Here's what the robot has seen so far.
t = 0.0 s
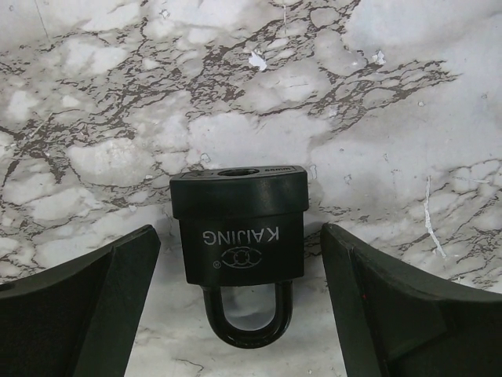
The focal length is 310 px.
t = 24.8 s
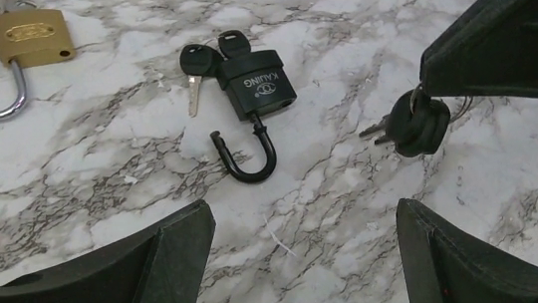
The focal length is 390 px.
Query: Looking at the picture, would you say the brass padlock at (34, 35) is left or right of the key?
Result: left
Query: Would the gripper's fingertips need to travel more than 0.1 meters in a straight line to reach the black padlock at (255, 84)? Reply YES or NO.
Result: YES
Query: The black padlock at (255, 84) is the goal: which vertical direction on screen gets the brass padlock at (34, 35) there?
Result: down
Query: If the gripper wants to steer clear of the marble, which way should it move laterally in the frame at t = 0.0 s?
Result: left
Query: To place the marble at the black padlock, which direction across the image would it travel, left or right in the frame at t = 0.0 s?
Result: left
